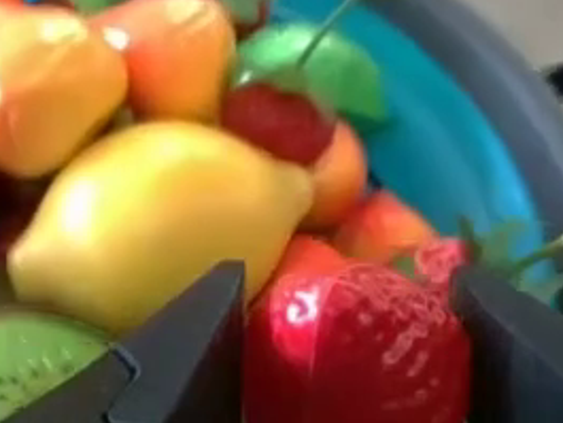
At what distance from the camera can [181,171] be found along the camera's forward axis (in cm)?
12.6

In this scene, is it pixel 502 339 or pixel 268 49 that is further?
pixel 268 49

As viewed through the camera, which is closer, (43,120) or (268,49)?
(43,120)

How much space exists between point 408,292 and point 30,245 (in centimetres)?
7.1

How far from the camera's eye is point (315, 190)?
16.4 centimetres

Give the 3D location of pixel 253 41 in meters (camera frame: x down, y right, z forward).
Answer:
(-0.044, -0.007, 0.174)

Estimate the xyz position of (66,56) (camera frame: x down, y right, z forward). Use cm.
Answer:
(-2.9, -4.0, 12.8)

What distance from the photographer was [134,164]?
0.12 m

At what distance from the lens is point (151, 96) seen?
0.14 meters

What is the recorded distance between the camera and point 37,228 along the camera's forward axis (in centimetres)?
12.6

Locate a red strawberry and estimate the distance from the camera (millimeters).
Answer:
[353,373], 86 millimeters

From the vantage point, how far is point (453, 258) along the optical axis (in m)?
0.14

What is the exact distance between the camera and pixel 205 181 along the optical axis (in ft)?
0.42

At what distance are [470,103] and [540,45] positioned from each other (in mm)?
2396

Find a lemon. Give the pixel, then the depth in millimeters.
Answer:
(156,215), 123 millimeters

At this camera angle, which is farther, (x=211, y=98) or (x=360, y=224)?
(x=360, y=224)

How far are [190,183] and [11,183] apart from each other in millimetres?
39

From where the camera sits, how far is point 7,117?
12.3 centimetres
